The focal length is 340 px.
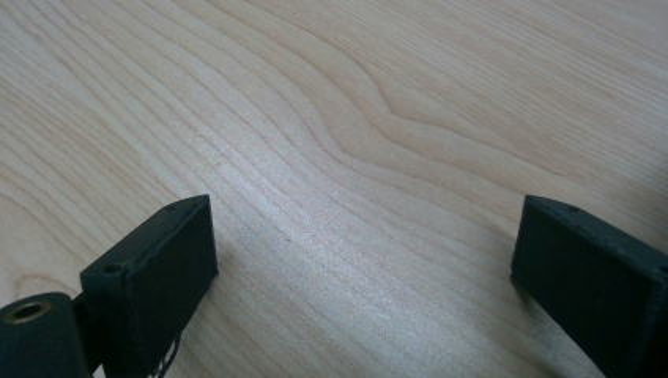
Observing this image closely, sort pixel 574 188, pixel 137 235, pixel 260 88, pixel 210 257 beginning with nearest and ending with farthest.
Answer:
pixel 137 235
pixel 210 257
pixel 574 188
pixel 260 88

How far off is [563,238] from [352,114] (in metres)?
0.079

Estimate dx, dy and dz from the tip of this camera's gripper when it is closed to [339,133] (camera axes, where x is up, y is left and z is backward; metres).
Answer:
(0.026, 0.007, -0.010)

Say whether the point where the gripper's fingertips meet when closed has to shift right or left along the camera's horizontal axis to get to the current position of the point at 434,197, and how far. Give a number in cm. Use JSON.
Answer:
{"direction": "right", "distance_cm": 2.4}

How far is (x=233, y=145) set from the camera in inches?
4.74

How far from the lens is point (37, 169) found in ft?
0.384

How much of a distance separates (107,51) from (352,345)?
151mm

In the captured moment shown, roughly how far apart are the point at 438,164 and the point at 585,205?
4.7cm

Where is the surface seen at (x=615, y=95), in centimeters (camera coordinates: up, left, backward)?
(3.6, -10.7, -12.9)

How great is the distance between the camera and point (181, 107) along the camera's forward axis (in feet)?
0.423

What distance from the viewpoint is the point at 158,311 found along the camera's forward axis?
64 millimetres

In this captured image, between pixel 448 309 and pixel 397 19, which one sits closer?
pixel 448 309

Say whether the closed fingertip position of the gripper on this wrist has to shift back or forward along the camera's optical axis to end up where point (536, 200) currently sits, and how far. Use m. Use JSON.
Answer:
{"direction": "back", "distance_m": 0.033}

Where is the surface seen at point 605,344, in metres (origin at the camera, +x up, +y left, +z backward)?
(-0.029, -0.050, -0.063)

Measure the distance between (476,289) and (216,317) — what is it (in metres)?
0.073

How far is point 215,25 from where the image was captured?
0.150 metres

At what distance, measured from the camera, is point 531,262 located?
0.261ft

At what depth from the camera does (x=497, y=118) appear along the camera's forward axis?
0.125 meters

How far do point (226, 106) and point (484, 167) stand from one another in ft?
0.313

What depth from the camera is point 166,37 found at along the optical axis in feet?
0.483

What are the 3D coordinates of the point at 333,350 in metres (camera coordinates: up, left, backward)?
(-0.043, 0.000, -0.090)

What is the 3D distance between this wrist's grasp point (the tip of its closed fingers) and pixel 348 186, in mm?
8

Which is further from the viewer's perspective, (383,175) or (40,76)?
(40,76)

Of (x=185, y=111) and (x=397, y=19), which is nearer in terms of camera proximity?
(x=185, y=111)

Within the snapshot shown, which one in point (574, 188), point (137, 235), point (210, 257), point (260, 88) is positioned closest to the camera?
point (137, 235)

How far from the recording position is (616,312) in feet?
0.198

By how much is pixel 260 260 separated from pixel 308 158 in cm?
3.8
